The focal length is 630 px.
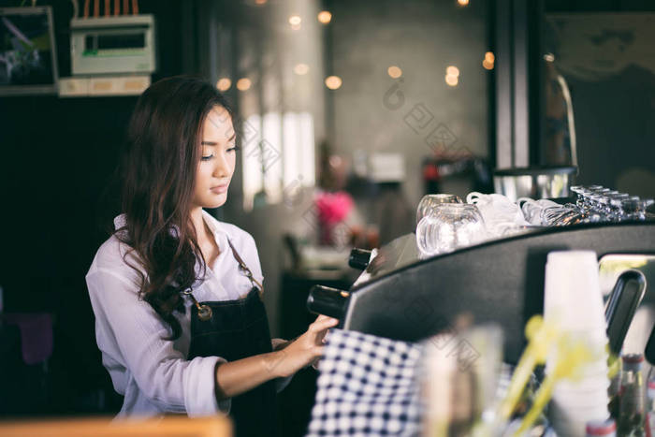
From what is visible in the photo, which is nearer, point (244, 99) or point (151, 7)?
point (151, 7)

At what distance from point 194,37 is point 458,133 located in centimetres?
451

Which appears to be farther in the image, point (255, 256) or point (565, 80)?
point (565, 80)

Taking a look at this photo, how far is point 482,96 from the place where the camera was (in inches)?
262

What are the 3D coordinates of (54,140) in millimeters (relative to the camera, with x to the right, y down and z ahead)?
(-1166, -332, 2688)

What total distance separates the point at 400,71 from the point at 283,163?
2.70 meters

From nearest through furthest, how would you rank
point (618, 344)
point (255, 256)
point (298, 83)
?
point (618, 344) < point (255, 256) < point (298, 83)

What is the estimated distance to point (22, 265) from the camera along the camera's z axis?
2.69 meters

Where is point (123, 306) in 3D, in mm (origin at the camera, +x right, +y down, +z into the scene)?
(-428, 185, 1321)

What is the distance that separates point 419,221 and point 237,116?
2103 mm

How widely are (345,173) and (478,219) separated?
18.2 feet

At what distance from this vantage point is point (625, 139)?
2523 mm

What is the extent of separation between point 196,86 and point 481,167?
477cm

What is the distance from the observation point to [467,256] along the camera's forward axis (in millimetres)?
954

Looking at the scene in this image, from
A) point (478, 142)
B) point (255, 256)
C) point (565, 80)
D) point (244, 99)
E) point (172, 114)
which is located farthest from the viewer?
point (478, 142)

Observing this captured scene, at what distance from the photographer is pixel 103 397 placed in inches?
104

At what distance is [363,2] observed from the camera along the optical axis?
267 inches

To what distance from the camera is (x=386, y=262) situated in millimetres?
1232

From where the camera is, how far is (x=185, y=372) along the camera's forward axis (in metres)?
1.25

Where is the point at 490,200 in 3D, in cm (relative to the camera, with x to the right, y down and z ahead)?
(35, -4, 136)

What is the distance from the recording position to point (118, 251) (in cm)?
141

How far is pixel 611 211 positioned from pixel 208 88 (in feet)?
3.11

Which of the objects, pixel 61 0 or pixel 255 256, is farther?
pixel 61 0
